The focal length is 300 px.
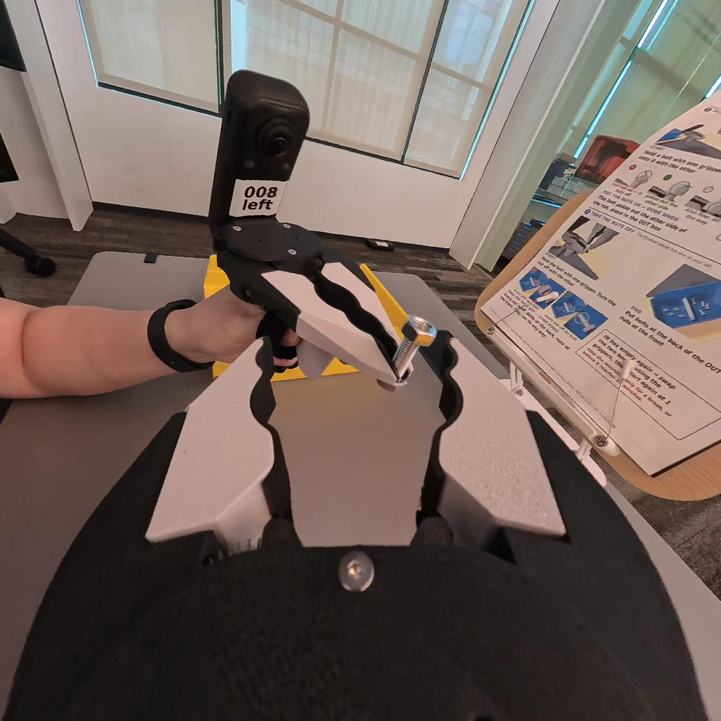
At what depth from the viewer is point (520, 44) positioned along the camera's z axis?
250.7 cm

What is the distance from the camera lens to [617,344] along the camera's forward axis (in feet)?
1.118

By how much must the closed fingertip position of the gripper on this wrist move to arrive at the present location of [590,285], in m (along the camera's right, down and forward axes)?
(0.285, -0.078, 0.221)

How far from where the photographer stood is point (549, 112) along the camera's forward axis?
2723mm

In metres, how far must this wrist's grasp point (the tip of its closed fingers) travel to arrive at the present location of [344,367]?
0.341

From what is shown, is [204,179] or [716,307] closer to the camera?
[716,307]

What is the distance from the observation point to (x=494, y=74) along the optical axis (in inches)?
103.84

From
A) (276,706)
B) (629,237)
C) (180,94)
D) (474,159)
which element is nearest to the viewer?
(276,706)

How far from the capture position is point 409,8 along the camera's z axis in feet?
7.173

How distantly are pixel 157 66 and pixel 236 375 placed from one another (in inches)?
115.92

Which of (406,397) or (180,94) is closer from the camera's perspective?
(406,397)

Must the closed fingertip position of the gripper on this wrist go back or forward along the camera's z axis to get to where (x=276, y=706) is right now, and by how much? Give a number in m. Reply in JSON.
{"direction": "back", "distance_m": 0.115}

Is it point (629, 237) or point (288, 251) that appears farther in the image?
point (629, 237)

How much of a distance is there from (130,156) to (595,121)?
442.5 cm

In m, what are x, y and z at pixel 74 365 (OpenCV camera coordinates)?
(-0.292, 0.005, 0.309)

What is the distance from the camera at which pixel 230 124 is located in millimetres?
169

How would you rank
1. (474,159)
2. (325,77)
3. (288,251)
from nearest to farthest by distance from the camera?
(288,251)
(325,77)
(474,159)

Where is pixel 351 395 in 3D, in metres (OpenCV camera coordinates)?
(-0.014, 0.056, 0.473)

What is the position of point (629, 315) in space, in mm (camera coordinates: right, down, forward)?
(300, -50, 337)

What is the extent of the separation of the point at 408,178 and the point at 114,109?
2.272m

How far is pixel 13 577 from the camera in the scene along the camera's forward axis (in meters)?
0.237

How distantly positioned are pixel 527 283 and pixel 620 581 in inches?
17.90

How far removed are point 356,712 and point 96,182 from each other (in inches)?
122.78

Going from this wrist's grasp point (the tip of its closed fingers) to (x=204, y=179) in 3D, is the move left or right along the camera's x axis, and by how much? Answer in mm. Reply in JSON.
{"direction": "left", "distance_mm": 1218}

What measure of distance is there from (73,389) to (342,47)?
9.762 feet

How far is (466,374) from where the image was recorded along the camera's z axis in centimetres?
10.2

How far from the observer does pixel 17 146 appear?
176.2 centimetres
